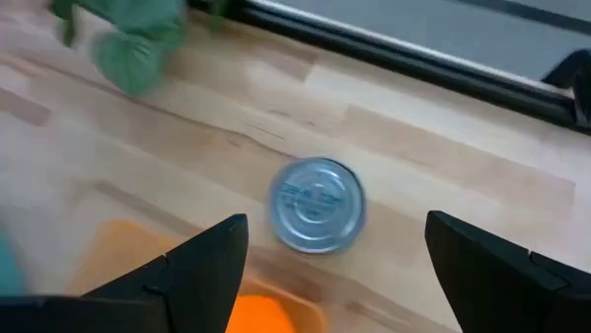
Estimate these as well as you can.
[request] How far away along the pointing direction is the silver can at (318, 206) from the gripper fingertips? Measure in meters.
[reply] 0.146m
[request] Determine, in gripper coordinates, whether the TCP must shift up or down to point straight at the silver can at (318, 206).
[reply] down
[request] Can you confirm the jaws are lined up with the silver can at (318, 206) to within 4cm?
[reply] no
